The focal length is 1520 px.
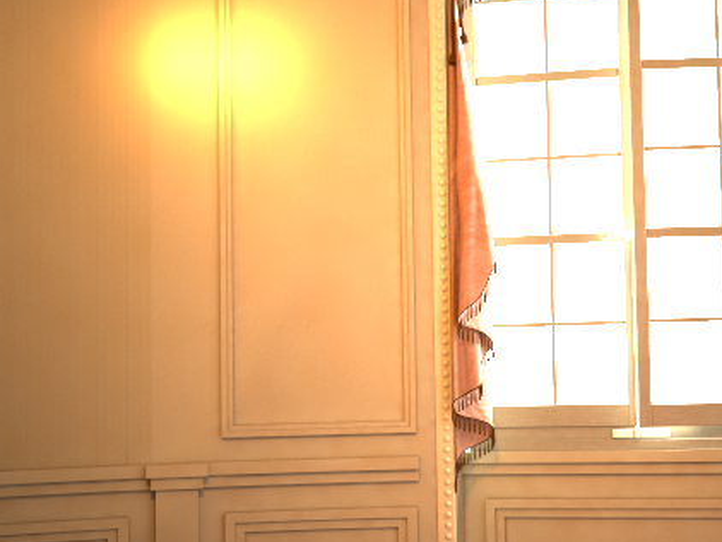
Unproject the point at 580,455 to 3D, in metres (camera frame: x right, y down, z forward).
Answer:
(0.81, 0.68, 5.56)

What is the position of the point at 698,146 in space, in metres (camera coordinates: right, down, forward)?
(1.23, -0.46, 5.44)

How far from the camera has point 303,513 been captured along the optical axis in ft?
18.0

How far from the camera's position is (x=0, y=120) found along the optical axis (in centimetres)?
545

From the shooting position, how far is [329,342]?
556 centimetres

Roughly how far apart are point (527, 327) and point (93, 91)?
180cm

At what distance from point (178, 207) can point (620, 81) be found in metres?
1.69

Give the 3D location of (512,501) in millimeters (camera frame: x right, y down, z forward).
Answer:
(566, 862, 5657)

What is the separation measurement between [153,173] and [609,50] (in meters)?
1.75

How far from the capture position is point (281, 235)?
5589mm

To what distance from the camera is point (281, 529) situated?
5506 mm

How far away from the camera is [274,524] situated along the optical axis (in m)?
5.51

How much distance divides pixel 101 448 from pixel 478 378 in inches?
52.9

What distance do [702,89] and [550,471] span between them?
152 centimetres

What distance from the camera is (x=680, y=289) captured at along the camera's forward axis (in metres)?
5.42

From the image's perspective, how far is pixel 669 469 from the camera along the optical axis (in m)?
5.47

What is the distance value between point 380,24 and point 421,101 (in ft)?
1.07

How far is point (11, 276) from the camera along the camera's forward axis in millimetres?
5423
